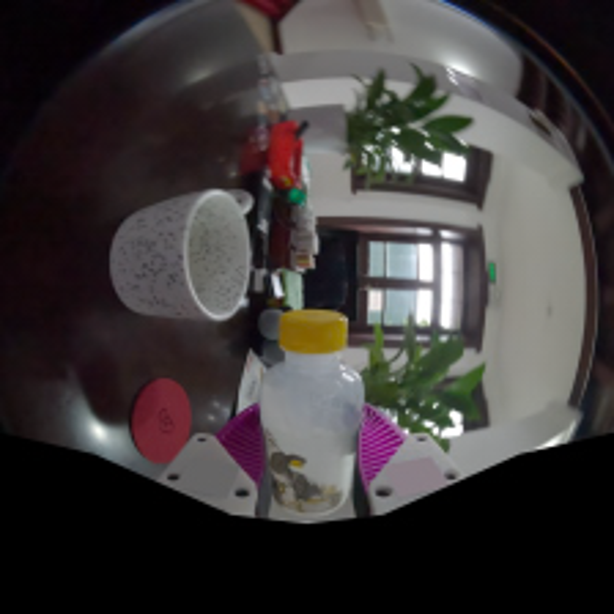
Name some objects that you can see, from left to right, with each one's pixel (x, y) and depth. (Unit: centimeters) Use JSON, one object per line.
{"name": "red round coaster", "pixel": [163, 412], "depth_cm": 17.9}
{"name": "white speckled mug", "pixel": [185, 256], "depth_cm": 11.3}
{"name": "white paper card", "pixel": [253, 371], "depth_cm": 41.1}
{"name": "green potted plant", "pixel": [409, 385], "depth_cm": 55.5}

